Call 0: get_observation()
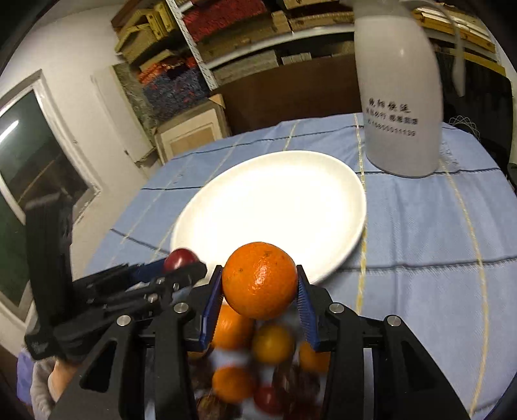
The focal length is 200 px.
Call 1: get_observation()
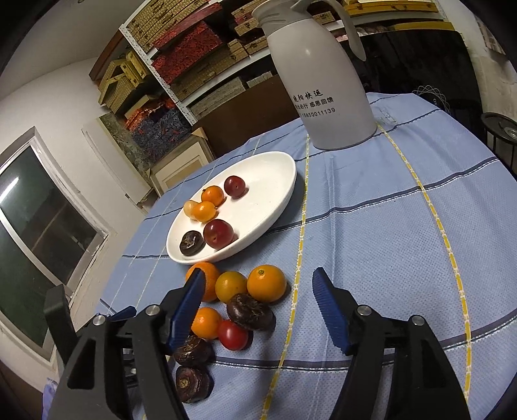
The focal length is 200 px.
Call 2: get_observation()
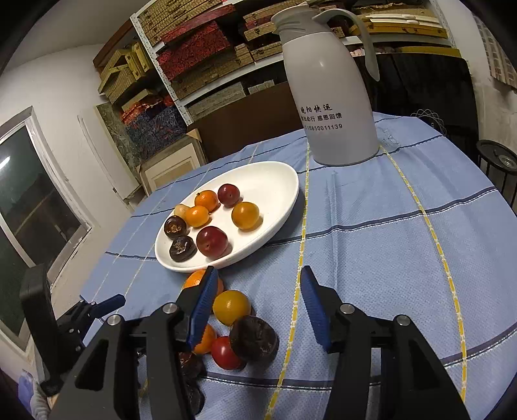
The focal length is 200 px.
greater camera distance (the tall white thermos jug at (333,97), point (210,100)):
Point (210,100).
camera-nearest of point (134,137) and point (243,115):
Point (243,115).
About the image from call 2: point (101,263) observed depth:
44.1 centimeters.
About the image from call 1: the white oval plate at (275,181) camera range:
33.0 centimeters.
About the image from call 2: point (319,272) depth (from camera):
19.0 centimeters.
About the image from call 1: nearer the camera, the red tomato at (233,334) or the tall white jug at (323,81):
The red tomato.
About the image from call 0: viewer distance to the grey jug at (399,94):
16.2 centimeters.
